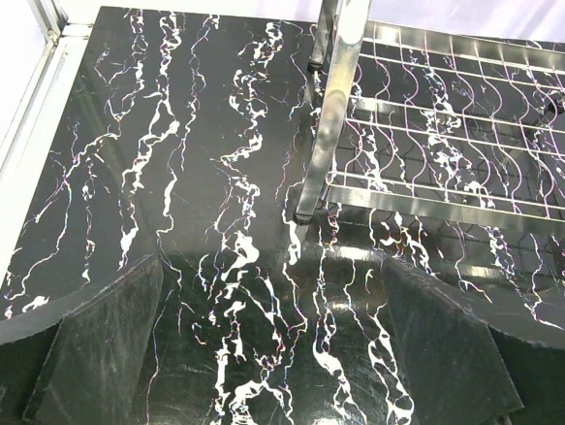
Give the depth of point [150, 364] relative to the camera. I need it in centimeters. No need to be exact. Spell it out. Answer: thirty-four centimetres
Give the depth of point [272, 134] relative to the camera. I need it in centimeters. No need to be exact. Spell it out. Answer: forty-nine centimetres
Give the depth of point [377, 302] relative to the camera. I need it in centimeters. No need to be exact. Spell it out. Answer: thirty-nine centimetres
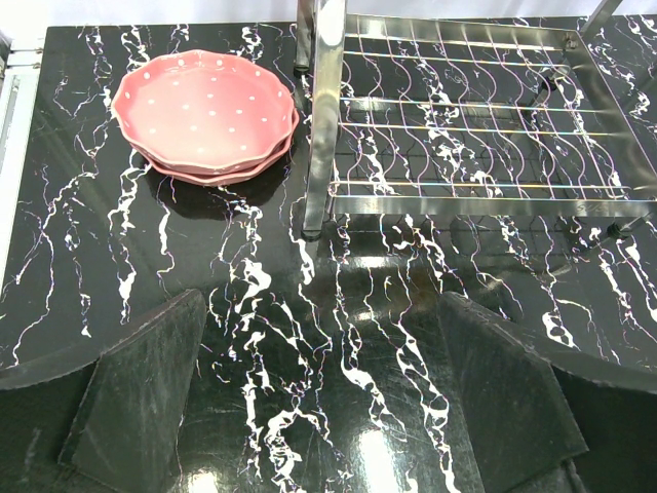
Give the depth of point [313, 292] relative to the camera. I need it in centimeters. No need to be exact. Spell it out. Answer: forty-one centimetres
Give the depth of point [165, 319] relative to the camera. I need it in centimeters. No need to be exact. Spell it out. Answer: eleven centimetres
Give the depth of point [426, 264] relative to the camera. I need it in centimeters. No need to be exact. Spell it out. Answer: forty-four centimetres
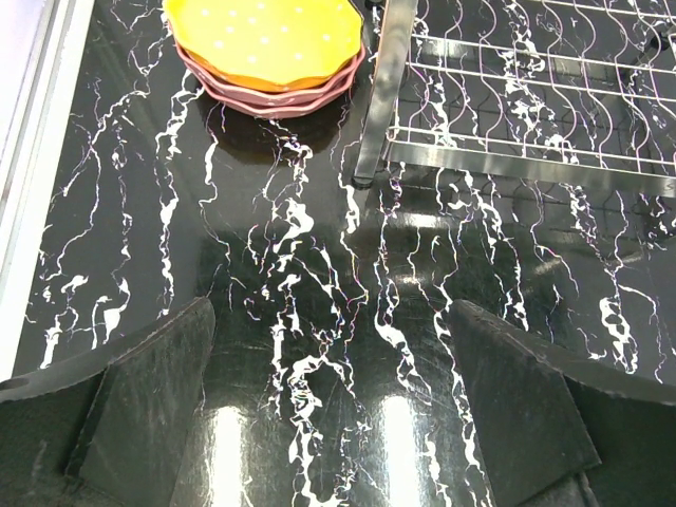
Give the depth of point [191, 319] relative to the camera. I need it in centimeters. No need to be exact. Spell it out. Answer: twelve centimetres
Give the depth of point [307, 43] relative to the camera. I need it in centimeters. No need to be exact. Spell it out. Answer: forty-two centimetres
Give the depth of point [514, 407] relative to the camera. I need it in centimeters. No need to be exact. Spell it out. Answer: ten centimetres
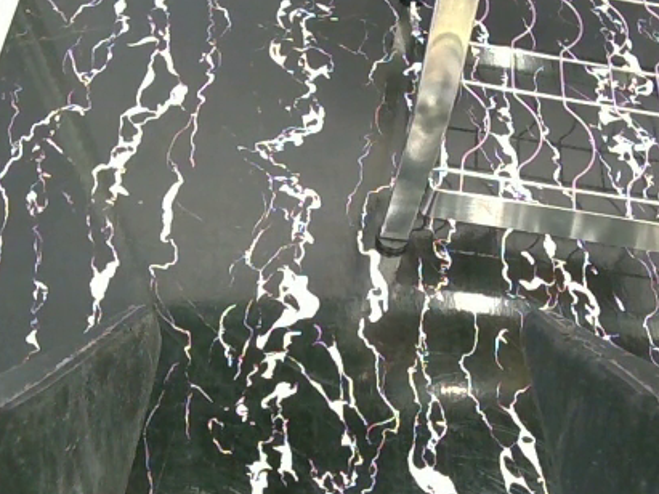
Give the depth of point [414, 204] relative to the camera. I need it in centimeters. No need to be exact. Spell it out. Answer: thirty-eight centimetres
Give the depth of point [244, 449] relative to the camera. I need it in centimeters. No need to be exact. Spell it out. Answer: thirty-six centimetres
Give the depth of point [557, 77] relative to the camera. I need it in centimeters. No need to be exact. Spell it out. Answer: fifty-two centimetres
